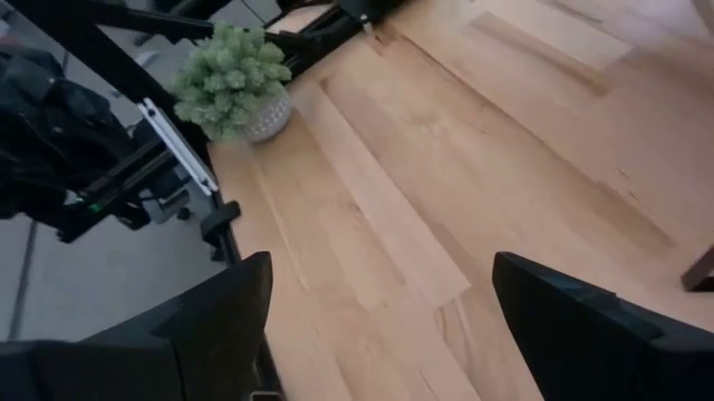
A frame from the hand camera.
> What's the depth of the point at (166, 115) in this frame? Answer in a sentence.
Along the camera's viewing axis, the point at (166, 115) is 50.1cm out.
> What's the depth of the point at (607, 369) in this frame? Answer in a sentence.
Along the camera's viewing axis, the point at (607, 369) is 6.6cm out.
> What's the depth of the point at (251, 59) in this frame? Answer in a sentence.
Along the camera's viewing axis, the point at (251, 59) is 42.1cm out.
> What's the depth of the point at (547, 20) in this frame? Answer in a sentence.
Along the camera's viewing axis, the point at (547, 20) is 42.0cm out.
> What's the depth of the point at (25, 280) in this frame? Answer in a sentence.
Along the camera's viewing axis, the point at (25, 280) is 206.6cm out.
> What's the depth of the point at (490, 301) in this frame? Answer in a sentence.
Along the camera's viewing axis, the point at (490, 301) is 29.8cm out.
